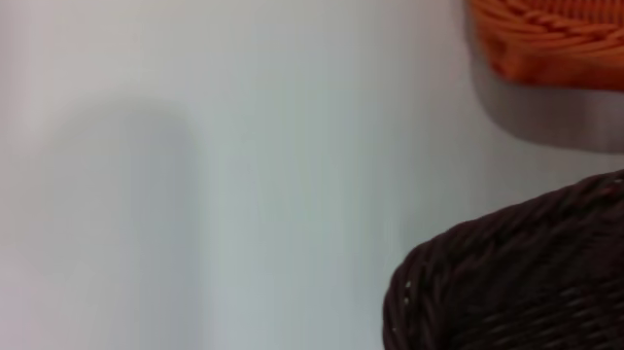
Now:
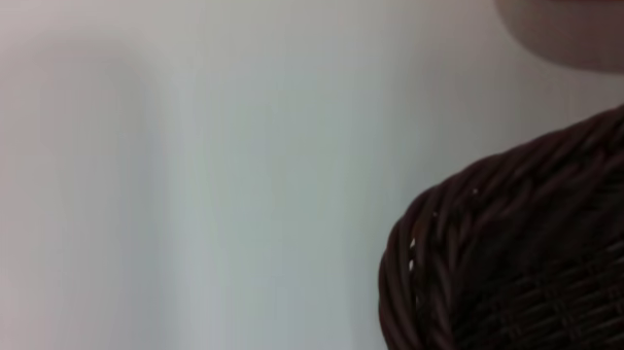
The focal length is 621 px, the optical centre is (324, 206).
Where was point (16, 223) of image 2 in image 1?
[78, 258]
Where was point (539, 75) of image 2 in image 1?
[508, 149]
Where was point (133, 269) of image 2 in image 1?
[173, 298]
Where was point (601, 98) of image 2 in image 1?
[559, 169]
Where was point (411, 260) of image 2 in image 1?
[406, 297]
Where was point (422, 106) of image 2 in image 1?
[413, 171]
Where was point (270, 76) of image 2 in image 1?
[290, 142]
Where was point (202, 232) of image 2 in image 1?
[231, 269]
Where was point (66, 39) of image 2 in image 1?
[123, 107]
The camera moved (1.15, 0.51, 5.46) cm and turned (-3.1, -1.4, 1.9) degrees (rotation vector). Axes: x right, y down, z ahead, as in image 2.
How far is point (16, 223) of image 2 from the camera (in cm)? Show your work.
Match in image 1: (78, 258)
Lens distortion: small
Corrected for the turn = (78, 258) rotated by (3.1, 1.4, -1.9) degrees = (97, 232)
Shift in x = 97 - 16 = 81 px
Pixels from centre = 97 - 324 = -227 px
Depth = (focal length × move right - pixels from centre × move ahead) / shift = (621 × 1.15 - (-227) × 5.46) / 81 = (714.15 - (-1239.42)) / 81 = 1953.57 / 81 = 24.1 cm
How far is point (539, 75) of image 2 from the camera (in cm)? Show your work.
Match in image 1: (508, 149)
Lens distortion: small
Corrected for the turn = (508, 149) rotated by (3.1, 1.4, -1.9) degrees = (523, 108)
Shift in y = 108 - 75 = 33 px
Pixels from centre = 108 - 206 = -98 px
Depth = (focal length × move down - pixels from centre × move ahead) / shift = (621 × 0.51 - (-98) × 5.46) / 33 = (316.71 - (-535.08)) / 33 = 851.79 / 33 = 25.8 cm
